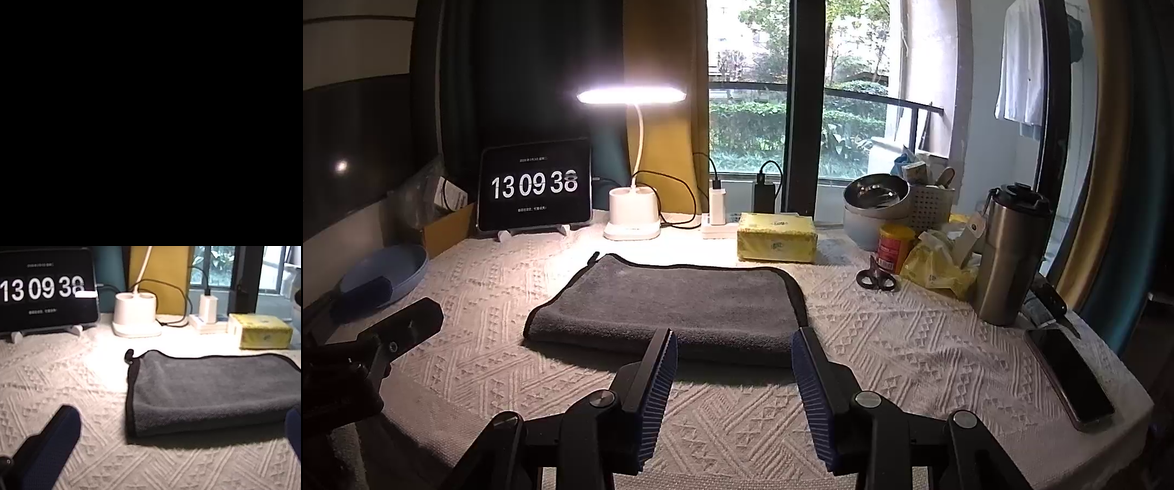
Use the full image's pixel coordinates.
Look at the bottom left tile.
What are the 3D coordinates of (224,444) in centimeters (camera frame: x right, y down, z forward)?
(8.1, 8.7, 28.1)

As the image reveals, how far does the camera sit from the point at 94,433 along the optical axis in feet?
0.961

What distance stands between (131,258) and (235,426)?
0.432 m

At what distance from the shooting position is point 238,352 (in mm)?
503

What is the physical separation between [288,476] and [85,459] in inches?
8.18

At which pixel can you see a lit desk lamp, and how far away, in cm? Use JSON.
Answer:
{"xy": [139, 312], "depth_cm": 56.6}

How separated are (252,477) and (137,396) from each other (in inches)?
6.84

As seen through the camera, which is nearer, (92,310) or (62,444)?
(62,444)

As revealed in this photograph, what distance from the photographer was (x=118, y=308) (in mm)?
566

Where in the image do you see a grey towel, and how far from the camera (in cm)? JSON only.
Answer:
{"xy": [221, 390], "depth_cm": 36.2}

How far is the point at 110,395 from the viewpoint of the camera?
0.361m

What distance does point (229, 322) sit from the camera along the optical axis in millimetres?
565

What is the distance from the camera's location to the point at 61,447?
0.318 ft

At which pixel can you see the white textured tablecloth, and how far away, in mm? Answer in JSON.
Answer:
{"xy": [10, 403], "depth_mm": 318}

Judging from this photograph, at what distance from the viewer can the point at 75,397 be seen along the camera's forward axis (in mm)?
347

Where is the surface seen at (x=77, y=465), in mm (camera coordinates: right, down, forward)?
(-74, 98, 247)

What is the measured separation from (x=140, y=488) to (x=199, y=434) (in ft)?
0.326

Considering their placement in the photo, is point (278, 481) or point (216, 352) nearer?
point (278, 481)

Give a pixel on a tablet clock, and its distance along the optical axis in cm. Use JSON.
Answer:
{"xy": [40, 291], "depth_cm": 51.2}

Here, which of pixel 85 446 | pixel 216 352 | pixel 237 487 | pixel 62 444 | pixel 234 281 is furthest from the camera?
pixel 234 281

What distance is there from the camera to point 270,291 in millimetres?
2270

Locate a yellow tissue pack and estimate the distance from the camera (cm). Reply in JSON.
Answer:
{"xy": [262, 330], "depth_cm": 49.4}
